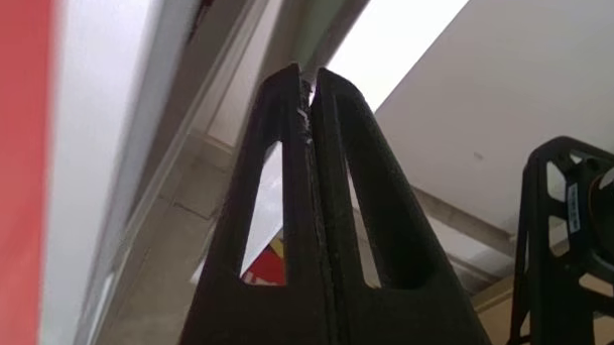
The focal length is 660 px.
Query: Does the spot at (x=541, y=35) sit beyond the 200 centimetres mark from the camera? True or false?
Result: false
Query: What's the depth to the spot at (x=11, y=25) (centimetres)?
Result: about 15.8 centimetres
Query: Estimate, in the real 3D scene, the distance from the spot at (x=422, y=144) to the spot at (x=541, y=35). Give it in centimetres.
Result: about 34.7 centimetres
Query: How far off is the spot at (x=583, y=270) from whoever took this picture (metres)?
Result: about 0.512 metres
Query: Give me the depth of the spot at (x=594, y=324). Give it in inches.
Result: about 20.1 inches
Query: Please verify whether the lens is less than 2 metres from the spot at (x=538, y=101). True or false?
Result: true
